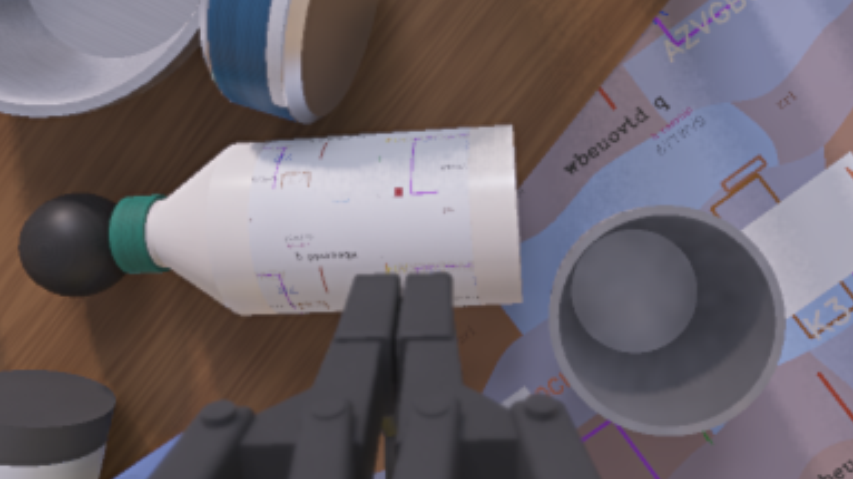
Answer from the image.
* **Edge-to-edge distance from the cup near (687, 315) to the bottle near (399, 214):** 1.0 cm
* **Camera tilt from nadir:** 9 deg
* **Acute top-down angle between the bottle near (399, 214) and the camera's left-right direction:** 3 deg
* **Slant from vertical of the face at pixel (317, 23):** 0 deg
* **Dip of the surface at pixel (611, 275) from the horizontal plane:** 0 deg
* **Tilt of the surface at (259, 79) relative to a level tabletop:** 51 deg
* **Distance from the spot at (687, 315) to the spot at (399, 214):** 13.0 cm
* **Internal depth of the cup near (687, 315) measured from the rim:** 6.2 cm
